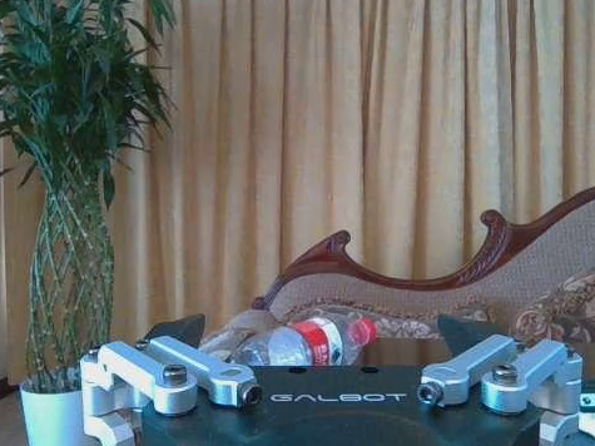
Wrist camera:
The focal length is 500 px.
**Question:** Distance from camera to the bottle at pixel [302, 343]: does it exceed 0.3 metres?
**Answer:** yes

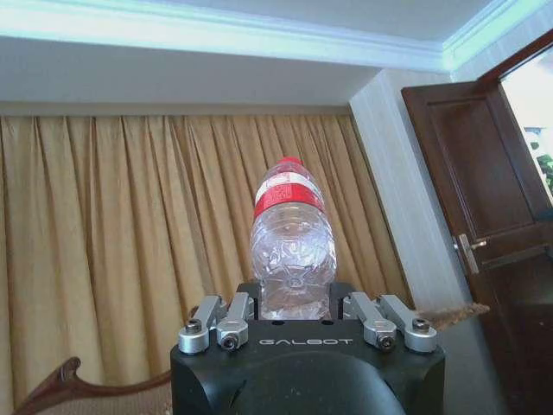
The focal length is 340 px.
**Question:** Distance from camera to the spot at pixel [508, 292]: does it exceed 4 metres?
**Answer:** no

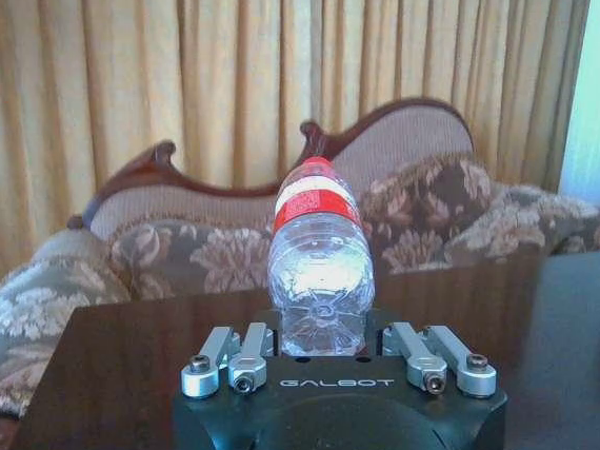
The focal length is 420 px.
**Question:** Distance from camera to the spot at pixel [403, 20]: does it exceed 1.3 metres?
**Answer:** yes

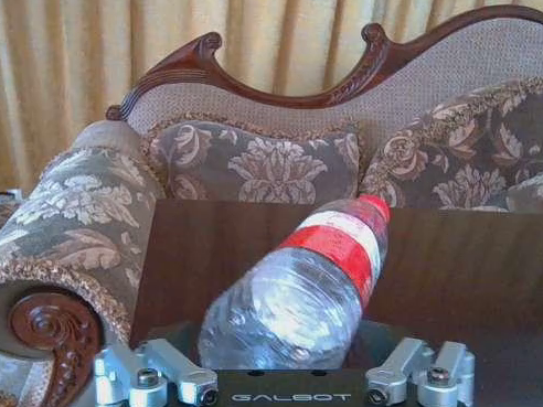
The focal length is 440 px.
**Question:** Distance from camera to the bottle at pixel [304, 287]: does it exceed 0.4 metres?
**Answer:** no

